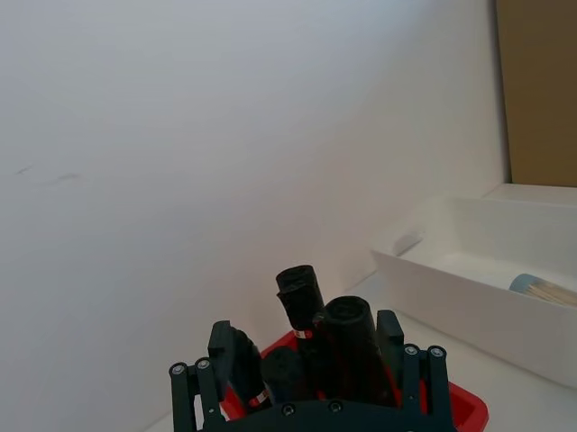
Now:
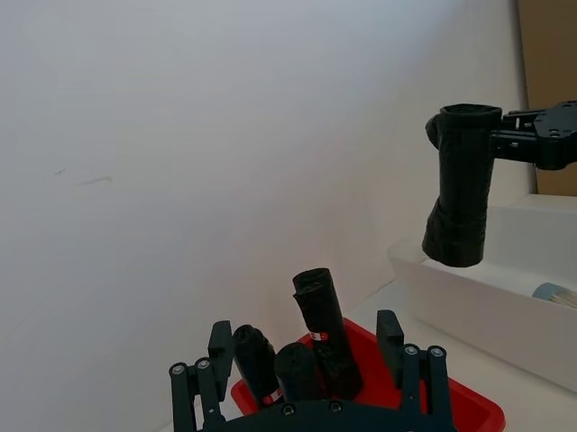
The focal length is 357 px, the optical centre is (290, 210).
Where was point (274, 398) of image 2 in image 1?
[260, 400]
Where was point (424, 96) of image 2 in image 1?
[403, 88]
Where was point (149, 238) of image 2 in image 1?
[124, 239]
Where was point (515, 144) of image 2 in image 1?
moved
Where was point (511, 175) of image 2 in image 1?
[485, 164]
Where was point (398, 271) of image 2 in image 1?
[380, 265]
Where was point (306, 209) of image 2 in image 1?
[286, 204]
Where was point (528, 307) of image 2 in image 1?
[509, 300]
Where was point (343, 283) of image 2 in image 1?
[324, 278]
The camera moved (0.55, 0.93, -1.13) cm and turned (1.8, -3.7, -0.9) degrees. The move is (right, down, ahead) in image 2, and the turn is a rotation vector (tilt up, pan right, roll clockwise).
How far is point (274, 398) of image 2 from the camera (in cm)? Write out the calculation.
In image 1: (260, 400)
Lens distortion: small
With the camera's turn undone = (260, 400) rotated by (-1.8, 3.7, 0.9) degrees = (280, 414)
Shift in y = 414 - 398 = 16 px
Pixels from centre = 414 - 210 = 204 px
Depth = (focal length · move down - pixels from centre · move ahead) / shift = (357 · 0.93 - 204 · (-1.13)) / 16 = (332.01 - (-230.52)) / 16 = 562.53 / 16 = 35.2 cm
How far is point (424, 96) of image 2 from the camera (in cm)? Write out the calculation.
In image 1: (403, 88)
Lens distortion: small
With the camera's turn undone = (403, 88) rotated by (-1.8, 3.7, 0.9) degrees = (429, 100)
Shift in x = 429 - 424 = 5 px, too small to triangulate
Depth ≈ 66.1 cm
